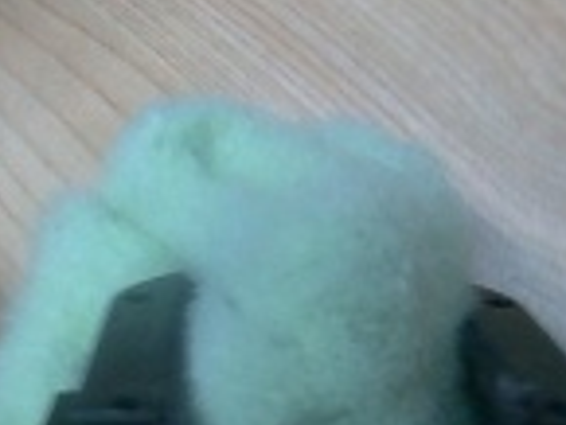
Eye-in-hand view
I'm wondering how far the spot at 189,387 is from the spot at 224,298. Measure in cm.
1.2 cm

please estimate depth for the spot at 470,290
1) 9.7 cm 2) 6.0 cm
1) 9.7 cm

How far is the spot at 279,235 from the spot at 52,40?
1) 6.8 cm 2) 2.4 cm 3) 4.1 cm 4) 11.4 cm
4) 11.4 cm

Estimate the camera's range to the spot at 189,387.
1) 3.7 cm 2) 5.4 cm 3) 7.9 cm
3) 7.9 cm

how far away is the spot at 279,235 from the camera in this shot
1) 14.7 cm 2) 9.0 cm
2) 9.0 cm

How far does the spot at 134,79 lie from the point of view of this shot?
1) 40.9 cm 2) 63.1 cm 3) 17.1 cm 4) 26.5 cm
3) 17.1 cm

